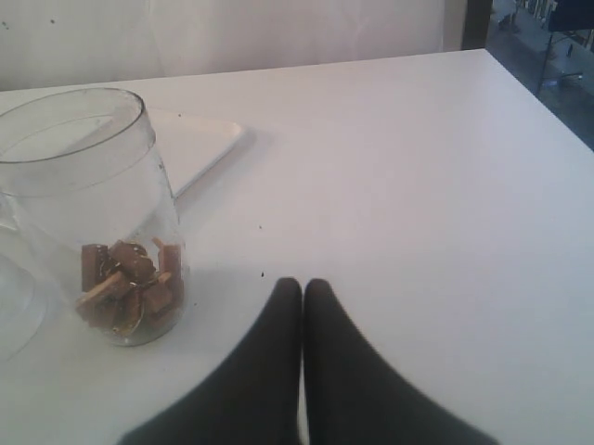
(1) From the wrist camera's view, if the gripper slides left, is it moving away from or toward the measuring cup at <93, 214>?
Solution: toward
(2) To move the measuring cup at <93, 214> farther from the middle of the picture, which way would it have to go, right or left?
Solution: left
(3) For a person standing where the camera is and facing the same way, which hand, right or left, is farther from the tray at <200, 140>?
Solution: right
